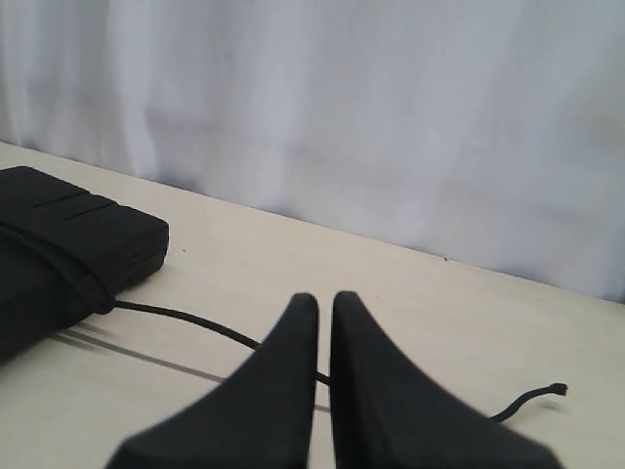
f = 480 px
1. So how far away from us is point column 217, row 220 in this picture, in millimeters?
Around 694 millimeters
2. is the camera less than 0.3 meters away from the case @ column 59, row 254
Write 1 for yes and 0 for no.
0
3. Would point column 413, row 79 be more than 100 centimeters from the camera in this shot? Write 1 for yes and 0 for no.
0
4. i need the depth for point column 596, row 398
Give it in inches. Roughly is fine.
Around 20 inches
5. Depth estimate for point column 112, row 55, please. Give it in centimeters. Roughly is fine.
Around 71 centimeters
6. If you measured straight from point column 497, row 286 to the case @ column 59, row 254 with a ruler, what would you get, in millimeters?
Around 566 millimeters
